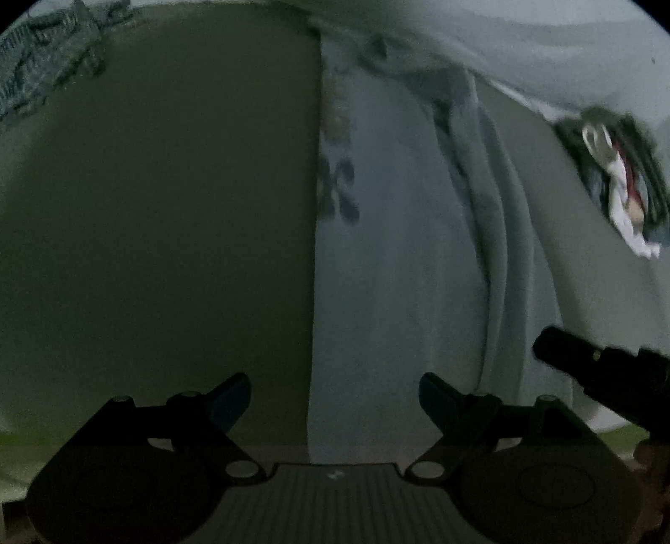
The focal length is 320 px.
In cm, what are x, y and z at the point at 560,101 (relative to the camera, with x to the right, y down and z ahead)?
(54.9, -44.7, 52.5)

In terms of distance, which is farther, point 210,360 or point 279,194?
point 279,194

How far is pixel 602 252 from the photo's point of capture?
39.0cm

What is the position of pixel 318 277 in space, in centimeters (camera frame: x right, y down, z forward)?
(-1.1, 0.4, 20.5)

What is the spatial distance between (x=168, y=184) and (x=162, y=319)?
110mm

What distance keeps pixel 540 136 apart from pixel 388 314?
61.1 cm

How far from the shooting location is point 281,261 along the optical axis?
20.6 cm

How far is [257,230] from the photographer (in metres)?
0.211

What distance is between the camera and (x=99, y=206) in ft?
0.604

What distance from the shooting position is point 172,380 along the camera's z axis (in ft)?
0.498

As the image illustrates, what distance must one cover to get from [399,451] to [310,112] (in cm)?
31.5

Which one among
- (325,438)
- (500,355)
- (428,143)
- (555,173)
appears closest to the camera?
(325,438)

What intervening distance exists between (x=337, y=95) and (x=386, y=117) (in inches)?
2.40

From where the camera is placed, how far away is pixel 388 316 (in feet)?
0.674

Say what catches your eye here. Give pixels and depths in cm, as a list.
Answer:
- grey worktop (167, 229): 19.3 cm
- pale shirt (390, 272): 22.2 cm

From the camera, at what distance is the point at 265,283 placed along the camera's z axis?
19.5cm

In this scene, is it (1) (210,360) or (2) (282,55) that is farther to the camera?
(2) (282,55)

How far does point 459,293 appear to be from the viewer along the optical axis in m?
0.232
